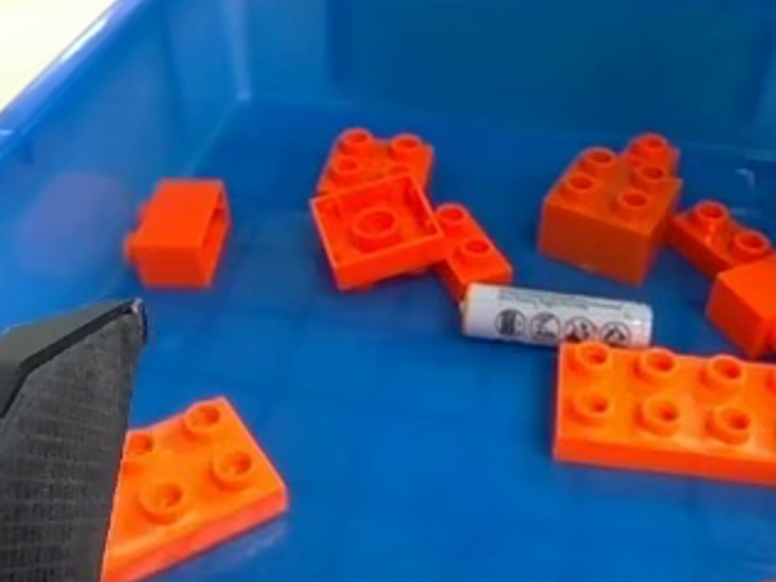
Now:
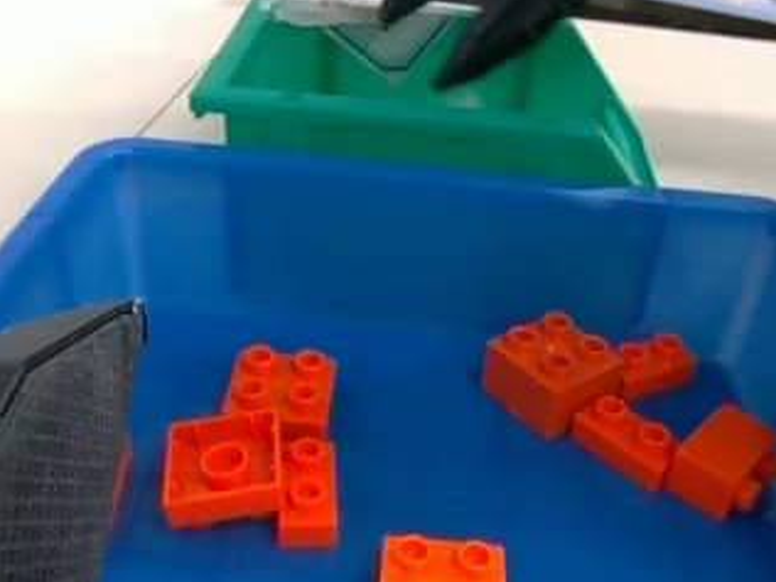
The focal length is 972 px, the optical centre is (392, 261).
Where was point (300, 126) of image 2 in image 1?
out of view
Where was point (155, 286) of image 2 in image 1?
[259, 74]
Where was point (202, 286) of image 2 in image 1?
[305, 77]
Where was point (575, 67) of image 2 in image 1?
out of view
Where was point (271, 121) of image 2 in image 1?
out of view
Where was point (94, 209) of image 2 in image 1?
out of view
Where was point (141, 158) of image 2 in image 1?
out of view
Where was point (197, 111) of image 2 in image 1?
out of view
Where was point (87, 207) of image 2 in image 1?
out of view
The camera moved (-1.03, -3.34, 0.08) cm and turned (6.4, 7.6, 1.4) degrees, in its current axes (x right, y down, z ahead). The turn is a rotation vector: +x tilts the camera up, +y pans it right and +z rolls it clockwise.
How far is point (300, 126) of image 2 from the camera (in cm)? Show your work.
Match in image 1: out of view, so can't triangulate
Estimated depth ≈ 32.1 cm
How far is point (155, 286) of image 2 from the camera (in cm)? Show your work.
Match in image 1: (259, 74)
Lens distortion: small
Corrected for the turn = (259, 74) rotated by (-6.4, -7.6, -1.4) degrees = (124, 186)
Parallax in y = 186 − 286 = -100 px
Pixels from centre = 186 − 261 = -75 px
Depth = (focal length × move down − pixels from centre × move ahead) / parallax = (972 × (-3.34) − (-75) × 0.08) / (-100) = (-3246.48 − (-6)) / (-100) = -3240.48 / (-100) = 32.4 cm
